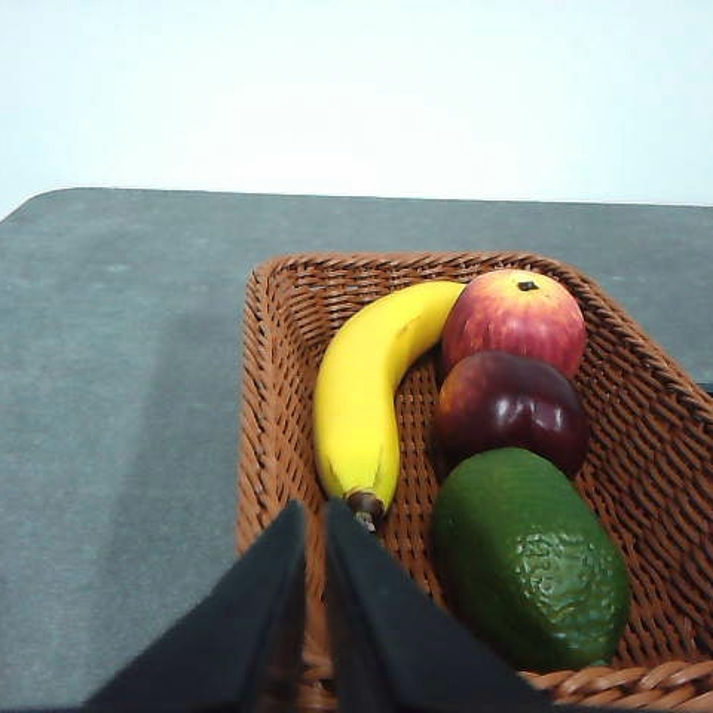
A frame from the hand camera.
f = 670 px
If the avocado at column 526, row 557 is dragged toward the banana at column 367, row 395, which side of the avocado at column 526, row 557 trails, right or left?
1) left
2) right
2
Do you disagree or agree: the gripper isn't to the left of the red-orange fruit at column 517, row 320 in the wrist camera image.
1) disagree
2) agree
1
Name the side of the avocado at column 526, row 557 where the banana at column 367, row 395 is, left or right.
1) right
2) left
2
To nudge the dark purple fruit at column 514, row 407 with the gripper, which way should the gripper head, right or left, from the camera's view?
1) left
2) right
2
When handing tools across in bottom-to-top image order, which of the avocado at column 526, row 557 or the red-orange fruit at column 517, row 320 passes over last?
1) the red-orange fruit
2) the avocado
1
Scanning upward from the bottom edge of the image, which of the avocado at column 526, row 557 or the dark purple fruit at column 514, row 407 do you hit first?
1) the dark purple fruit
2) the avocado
2
